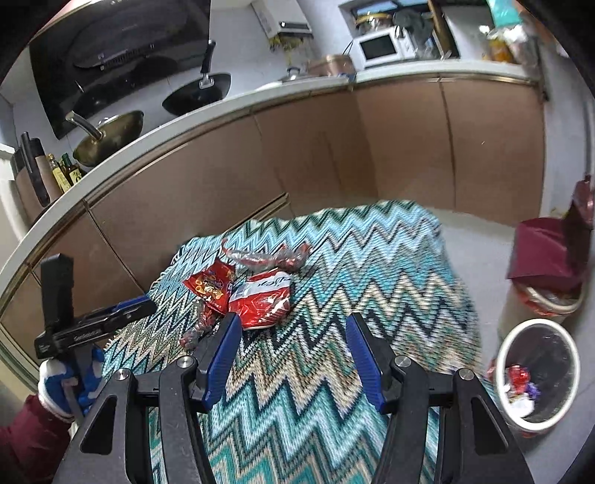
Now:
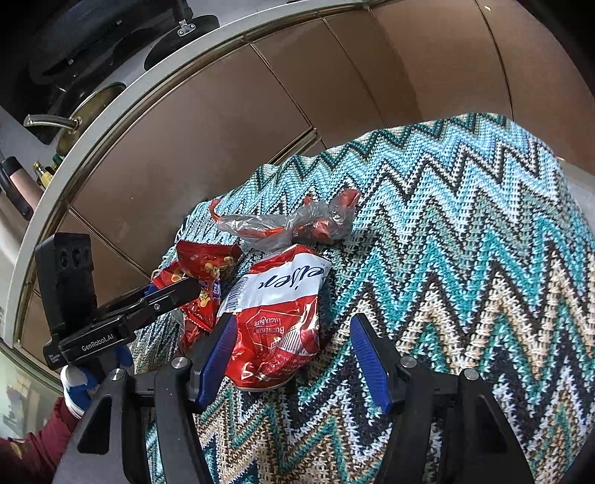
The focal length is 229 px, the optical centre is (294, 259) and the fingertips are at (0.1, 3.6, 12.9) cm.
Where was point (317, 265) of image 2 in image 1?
[288, 277]
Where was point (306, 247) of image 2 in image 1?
[282, 269]
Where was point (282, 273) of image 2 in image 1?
[269, 280]
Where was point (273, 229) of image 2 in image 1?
[263, 260]
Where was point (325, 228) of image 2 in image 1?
[292, 262]
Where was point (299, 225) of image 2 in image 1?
[278, 260]
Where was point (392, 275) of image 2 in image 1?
[323, 284]
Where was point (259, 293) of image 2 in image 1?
[258, 288]
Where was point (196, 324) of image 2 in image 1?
[212, 309]
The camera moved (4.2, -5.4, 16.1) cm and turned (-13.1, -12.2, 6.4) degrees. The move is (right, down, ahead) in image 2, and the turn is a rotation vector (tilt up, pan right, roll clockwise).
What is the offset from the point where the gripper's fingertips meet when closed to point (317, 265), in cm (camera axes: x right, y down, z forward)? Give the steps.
Same point in image 1: (288, 277)
Lens distortion: small
Without the rotation = (288, 277) rotated by (13.1, 12.2, -6.4) degrees = (337, 222)
Shift in y = 222 - 265 = -43 px
Pixels from centre = 222 - 259 = -37 px
Depth = (focal length · move down - pixels from centre · move ahead) / shift = (229 · (-5.4) - (-37) · 16.1) / (-43) = (-1236.6 - (-595.7)) / (-43) = -640.9 / (-43) = 14.9 cm
Right of the camera = (x - centre x) · depth / focal length = (317 - 294) · 14.9 / 229 = 1.5 cm
Down from the camera = (y - centre y) · depth / focal length = (265 - 259) · 14.9 / 229 = 0.4 cm
From the fingertips = (right, down, depth) - fingertips = (1.5, 0.4, 14.9) - (0.1, 3.6, 12.9) = (1.4, -3.2, 2.0) cm
Between the fingers? no
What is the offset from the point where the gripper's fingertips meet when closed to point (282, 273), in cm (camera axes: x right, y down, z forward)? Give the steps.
Same point in image 1: (269, 280)
Lens distortion: small
Without the rotation = (269, 280) rotated by (13.1, 12.2, -6.4) degrees = (318, 227)
Shift in y = 227 - 273 = -46 px
Pixels from centre = 227 - 259 = -32 px
Depth = (focal length · move down - pixels from centre · move ahead) / shift = (229 · (-5.4) - (-32) · 16.1) / (-46) = (-1236.6 - (-515.2)) / (-46) = -721.4 / (-46) = 15.7 cm
Right of the camera = (x - centre x) · depth / focal length = (282 - 294) · 15.7 / 229 = -0.8 cm
Down from the camera = (y - centre y) · depth / focal length = (273 - 259) · 15.7 / 229 = 1.0 cm
From the fingertips = (right, down, depth) - fingertips = (-0.8, 1.0, 15.7) - (0.1, 3.6, 12.9) = (-0.9, -2.6, 2.8) cm
Between the fingers? no
